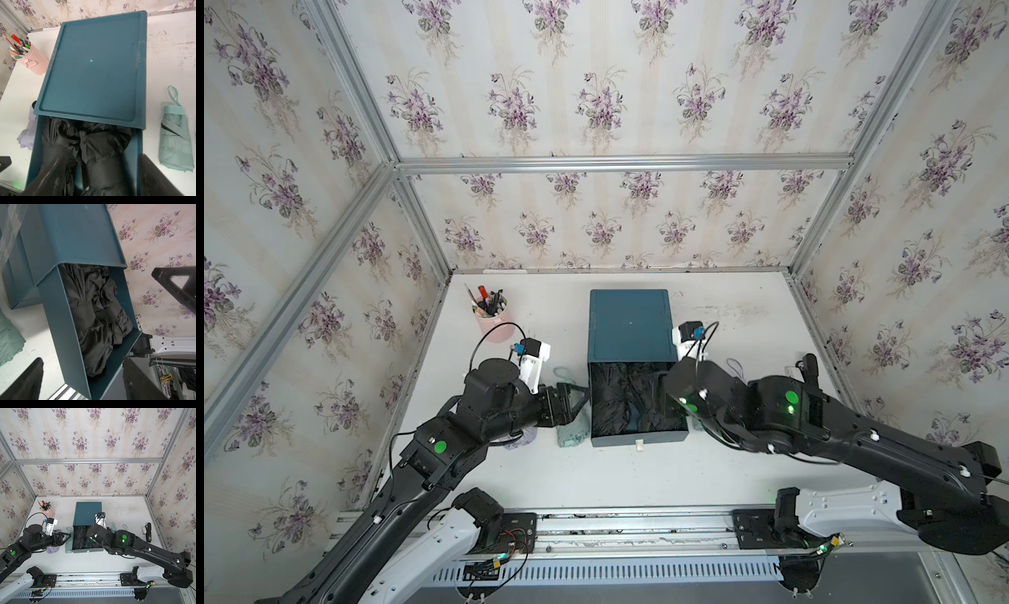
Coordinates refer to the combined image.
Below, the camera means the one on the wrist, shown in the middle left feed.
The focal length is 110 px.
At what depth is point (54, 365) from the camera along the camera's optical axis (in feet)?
0.978

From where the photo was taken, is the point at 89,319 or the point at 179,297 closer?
the point at 89,319

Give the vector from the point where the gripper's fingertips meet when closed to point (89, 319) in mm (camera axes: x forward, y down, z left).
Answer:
(60, -26, 2)

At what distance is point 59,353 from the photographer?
161mm

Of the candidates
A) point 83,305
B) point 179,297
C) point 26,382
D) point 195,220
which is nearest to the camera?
point 26,382

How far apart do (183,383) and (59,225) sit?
1655 millimetres

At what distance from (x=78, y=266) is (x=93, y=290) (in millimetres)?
39

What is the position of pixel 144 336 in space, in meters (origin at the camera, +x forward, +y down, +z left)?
(0.475, 0.132, -0.185)

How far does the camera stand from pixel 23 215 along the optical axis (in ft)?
0.443

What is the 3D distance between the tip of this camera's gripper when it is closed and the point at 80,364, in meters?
0.049

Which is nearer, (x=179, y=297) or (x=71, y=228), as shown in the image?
(x=71, y=228)

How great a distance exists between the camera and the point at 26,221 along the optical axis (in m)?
0.134

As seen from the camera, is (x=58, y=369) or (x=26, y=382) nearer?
(x=26, y=382)

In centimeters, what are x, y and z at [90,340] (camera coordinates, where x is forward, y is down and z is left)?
(15.2, 5.0, 1.0)

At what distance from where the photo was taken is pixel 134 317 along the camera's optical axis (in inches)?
11.03

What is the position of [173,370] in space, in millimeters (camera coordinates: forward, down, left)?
(1110, 595, -684)

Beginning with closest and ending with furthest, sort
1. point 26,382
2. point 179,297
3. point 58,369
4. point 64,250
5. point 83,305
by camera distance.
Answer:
point 26,382
point 64,250
point 83,305
point 179,297
point 58,369

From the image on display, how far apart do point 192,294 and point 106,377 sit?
6.44 inches

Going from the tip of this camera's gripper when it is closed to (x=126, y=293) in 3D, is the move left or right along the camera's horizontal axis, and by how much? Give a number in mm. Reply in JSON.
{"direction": "right", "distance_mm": 78}

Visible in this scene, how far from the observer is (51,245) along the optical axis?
0.379ft

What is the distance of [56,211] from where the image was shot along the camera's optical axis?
0.124 meters

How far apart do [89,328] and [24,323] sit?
207 mm

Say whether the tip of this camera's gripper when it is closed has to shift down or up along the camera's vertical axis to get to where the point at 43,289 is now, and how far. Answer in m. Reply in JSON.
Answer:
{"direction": "up", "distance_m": 0.066}

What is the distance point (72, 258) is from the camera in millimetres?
124

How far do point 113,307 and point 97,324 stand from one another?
0.063 meters

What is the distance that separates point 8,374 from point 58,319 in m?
0.203

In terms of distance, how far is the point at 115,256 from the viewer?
22.6cm
